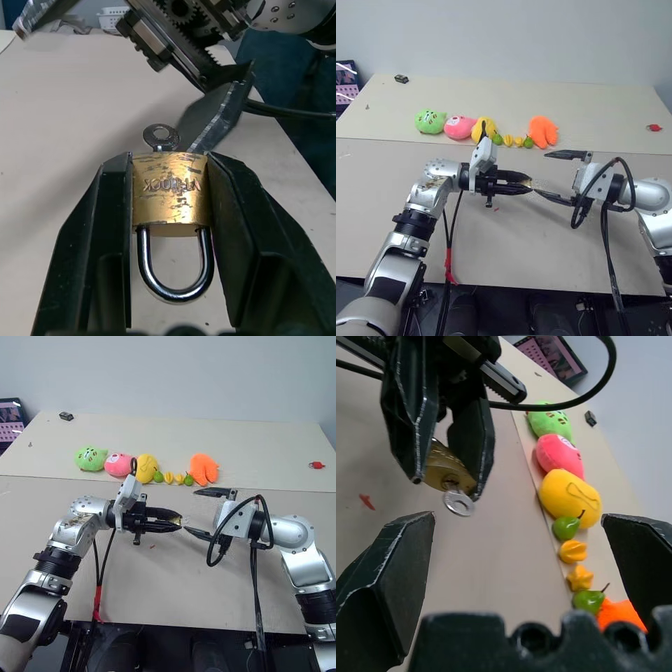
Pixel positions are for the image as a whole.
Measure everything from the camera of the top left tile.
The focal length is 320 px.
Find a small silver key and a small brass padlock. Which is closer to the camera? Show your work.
Small silver key: at (162, 136), depth ≈ 10.9 cm
Small brass padlock: at (171, 200), depth ≈ 8.3 cm
Comparison: 8.3 < 10.9
Closer to the camera: small brass padlock
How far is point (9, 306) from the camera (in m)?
0.174
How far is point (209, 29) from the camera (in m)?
0.145
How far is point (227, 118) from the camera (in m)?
0.114
